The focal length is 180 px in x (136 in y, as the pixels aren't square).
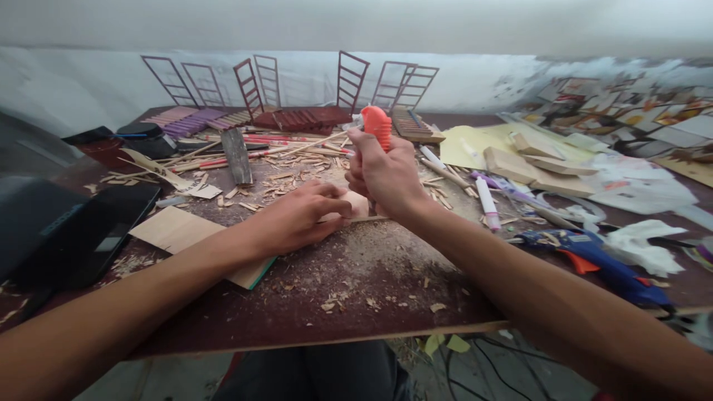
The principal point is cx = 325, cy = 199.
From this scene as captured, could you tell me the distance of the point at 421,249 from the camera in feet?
0.75

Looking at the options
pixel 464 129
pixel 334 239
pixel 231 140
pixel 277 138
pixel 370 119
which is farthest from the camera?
pixel 464 129

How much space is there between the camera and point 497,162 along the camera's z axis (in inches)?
12.73

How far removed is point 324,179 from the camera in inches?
12.17

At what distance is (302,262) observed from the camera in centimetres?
20.9

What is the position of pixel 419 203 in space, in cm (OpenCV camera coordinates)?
(8.4, 0.5, 16.1)

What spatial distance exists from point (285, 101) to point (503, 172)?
1.791ft

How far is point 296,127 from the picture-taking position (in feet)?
1.20

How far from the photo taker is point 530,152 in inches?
14.69

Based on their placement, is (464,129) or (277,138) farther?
(464,129)

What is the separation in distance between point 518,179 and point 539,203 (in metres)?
0.06

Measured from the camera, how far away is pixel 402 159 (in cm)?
16.7

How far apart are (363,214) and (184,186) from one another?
10.62 inches

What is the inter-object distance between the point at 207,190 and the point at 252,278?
181 mm

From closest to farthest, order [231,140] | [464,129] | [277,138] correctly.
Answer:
[231,140] → [277,138] → [464,129]

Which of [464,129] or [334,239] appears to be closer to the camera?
[334,239]

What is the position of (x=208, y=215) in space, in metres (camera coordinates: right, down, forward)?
(-0.158, 0.029, 0.245)

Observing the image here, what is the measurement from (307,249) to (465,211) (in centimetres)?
25.2

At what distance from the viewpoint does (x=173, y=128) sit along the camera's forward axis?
0.36 meters

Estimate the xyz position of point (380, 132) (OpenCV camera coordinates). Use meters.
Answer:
(0.054, -0.084, 0.173)

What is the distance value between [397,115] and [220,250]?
497 mm

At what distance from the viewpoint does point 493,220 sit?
0.848 ft
